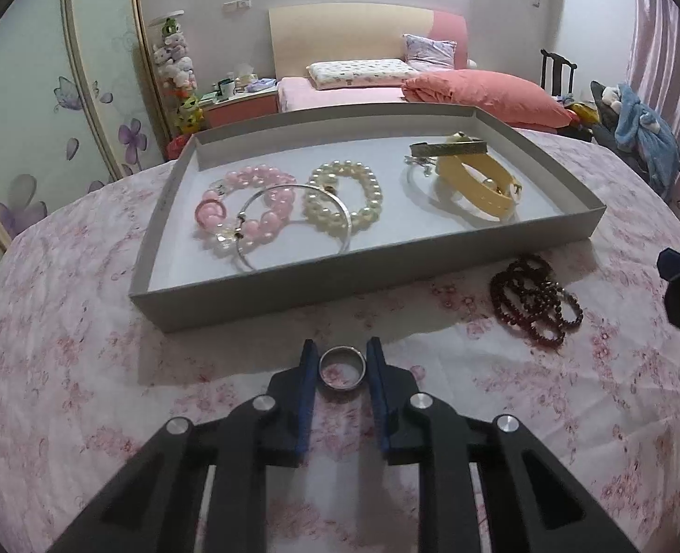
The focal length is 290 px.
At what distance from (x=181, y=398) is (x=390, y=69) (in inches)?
73.74

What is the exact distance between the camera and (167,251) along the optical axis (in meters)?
0.16

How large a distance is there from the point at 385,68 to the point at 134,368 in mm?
1882

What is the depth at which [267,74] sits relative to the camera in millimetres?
1604

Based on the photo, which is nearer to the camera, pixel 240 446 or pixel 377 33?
pixel 240 446

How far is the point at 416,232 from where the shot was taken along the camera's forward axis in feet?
0.59

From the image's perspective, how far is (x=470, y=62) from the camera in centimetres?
166.9

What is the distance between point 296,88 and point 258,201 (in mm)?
1633

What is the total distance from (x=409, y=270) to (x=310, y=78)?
1941 millimetres

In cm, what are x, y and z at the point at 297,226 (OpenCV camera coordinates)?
(-2.8, -3.3, 18.5)

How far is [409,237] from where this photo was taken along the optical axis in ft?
0.58

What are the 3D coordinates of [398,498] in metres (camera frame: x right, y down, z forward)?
(0.023, 0.088, 0.087)

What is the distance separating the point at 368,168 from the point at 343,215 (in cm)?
5.8

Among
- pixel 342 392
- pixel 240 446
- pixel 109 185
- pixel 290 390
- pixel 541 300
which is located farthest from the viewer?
pixel 109 185

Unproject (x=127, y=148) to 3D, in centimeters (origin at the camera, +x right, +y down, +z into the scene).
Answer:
(-117.6, -71.0, 114.4)

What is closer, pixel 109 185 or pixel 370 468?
pixel 370 468

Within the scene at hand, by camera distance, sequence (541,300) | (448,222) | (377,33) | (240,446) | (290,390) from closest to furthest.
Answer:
1. (240,446)
2. (290,390)
3. (541,300)
4. (448,222)
5. (377,33)

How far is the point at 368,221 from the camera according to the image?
18.6 centimetres

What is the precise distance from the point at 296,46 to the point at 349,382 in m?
2.09

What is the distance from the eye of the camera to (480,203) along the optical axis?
183 millimetres

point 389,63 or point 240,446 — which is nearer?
point 240,446

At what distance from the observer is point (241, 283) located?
0.12 m

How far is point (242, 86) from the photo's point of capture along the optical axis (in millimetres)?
1491
